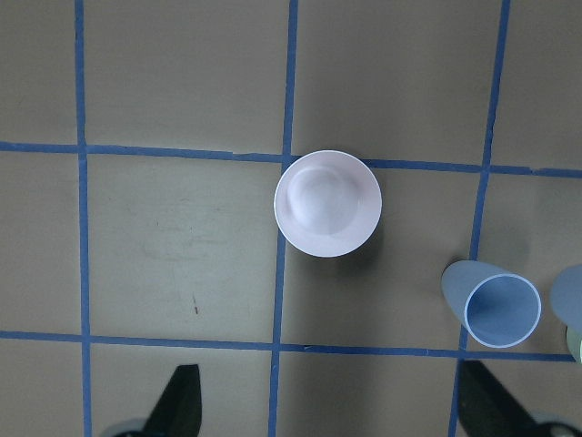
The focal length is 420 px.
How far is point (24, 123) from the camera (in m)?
0.489
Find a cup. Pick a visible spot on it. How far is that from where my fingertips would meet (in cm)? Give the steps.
Where the fingertips would meet: at (326, 371), depth ≈ 16.0 cm
Cup: at (496, 302), depth ≈ 47.5 cm
Ahead = object depth - fingertip depth = 47.5 - 16.0 = 31.5 cm
Right of the fingertips ≈ 21.6 cm
Down from the fingertips ≈ 3.7 cm
Straight-line distance = √(ahead² + right² + down²) = √(31.5² + 21.6² + 3.7²) = 38.4 cm
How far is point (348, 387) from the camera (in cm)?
54.7
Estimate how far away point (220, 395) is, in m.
0.546
